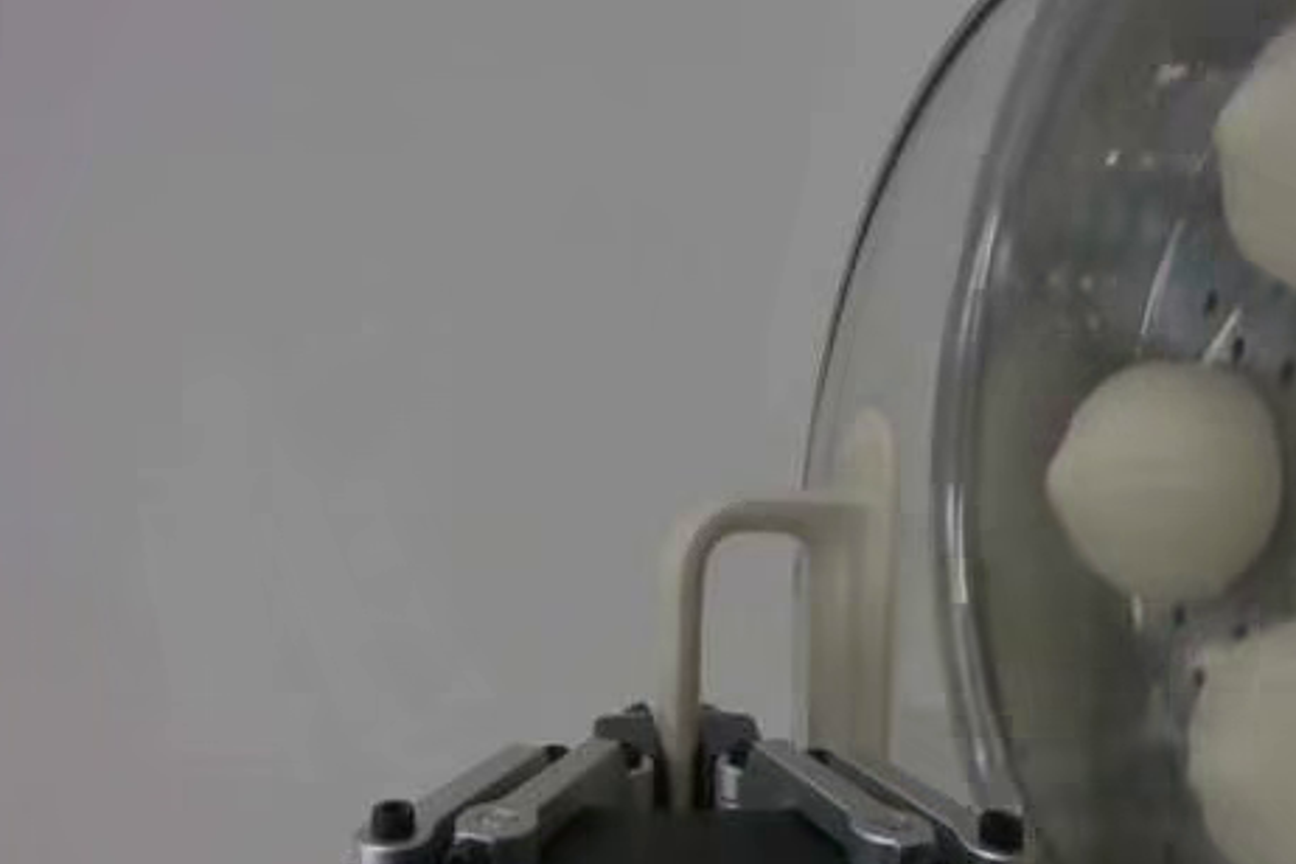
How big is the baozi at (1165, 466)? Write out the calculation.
True size ≈ 7.6 cm
Edge pixels: (1165, 363), (1165, 607)
Size in the image = 607 − 363 = 244 px
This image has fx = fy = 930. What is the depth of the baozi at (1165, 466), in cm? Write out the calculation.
Depth = focal length × true size / size in the image = 930 × 7.6 / 244 = 29.0 cm
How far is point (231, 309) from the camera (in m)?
0.54
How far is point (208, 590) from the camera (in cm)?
55.5
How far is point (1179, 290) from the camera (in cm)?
29.8
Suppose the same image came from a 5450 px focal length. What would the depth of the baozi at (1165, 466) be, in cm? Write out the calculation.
Depth = focal length × true size / size in the image = 5450 × 7.6 / 244 = 169.8 cm
